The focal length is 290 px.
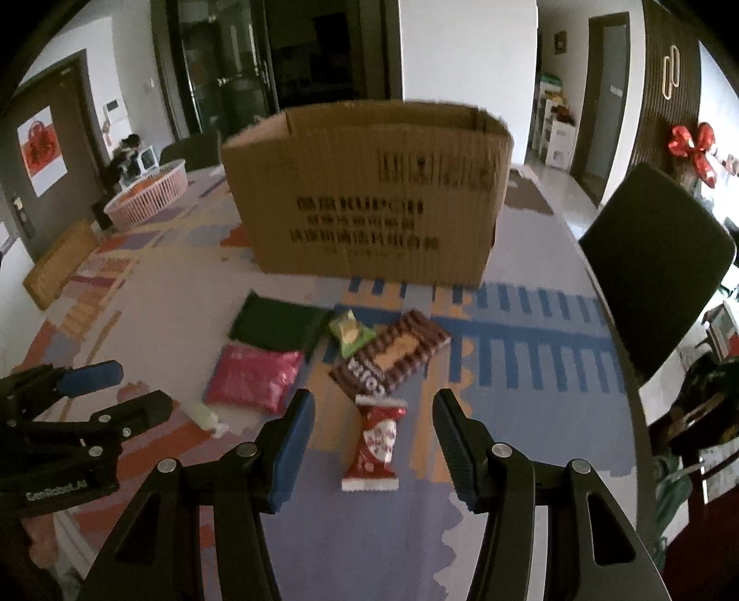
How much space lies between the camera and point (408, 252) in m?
0.241

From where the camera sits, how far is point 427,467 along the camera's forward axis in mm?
164

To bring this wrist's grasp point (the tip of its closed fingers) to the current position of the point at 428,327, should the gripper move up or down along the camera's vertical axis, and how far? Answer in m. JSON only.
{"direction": "up", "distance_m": 0.028}

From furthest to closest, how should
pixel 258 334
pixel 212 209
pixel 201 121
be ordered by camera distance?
pixel 201 121 → pixel 212 209 → pixel 258 334

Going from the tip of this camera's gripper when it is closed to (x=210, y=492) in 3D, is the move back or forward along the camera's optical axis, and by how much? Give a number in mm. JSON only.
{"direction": "back", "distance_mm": 68}

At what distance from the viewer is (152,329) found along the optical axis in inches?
10.09

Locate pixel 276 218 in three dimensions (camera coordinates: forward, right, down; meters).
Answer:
(0.234, -0.086, -0.088)

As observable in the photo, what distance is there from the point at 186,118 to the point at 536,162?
352.6cm

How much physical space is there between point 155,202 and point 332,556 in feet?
2.366

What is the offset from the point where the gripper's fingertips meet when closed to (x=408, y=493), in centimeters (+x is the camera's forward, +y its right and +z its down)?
(2.5, 2.1, 7.5)

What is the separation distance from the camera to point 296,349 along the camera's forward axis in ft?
0.725

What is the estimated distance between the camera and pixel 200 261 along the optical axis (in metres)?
0.331

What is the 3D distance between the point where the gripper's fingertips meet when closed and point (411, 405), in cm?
7.5

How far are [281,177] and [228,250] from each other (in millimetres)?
186

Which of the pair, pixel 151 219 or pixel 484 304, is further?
pixel 151 219

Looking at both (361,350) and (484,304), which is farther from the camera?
(484,304)

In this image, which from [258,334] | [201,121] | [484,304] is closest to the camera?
[258,334]

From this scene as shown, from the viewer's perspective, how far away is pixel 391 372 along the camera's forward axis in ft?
0.669

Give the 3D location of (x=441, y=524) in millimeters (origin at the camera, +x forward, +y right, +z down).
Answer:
(138, 42, 128)

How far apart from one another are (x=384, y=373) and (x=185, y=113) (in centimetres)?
222.7

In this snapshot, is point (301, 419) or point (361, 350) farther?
point (361, 350)

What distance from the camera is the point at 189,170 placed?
724 mm

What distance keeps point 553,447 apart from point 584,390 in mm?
61

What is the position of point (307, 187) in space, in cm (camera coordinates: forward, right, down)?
(20.4, -5.2, -10.2)

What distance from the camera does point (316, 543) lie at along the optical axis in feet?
0.437

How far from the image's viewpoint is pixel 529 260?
0.292 m

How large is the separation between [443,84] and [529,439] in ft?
4.498
